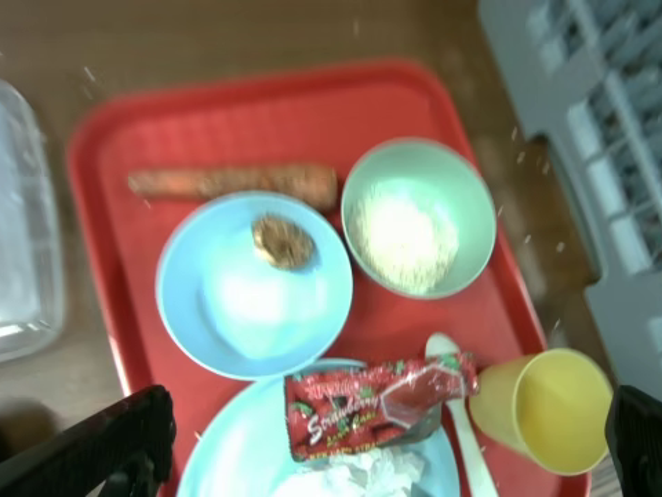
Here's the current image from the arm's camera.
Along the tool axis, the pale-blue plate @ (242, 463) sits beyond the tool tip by 133 mm.
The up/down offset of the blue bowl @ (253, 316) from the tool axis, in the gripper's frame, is 111 mm down.
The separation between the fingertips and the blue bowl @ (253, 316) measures 245 mm.
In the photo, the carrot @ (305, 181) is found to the left of the gripper.
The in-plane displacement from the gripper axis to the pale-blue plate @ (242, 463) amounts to 101 mm to the left and 187 mm down.
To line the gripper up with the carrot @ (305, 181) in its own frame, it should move 63 mm to the left and 25 mm down.
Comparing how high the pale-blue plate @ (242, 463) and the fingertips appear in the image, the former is lower.
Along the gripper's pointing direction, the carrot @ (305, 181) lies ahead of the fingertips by 238 mm.
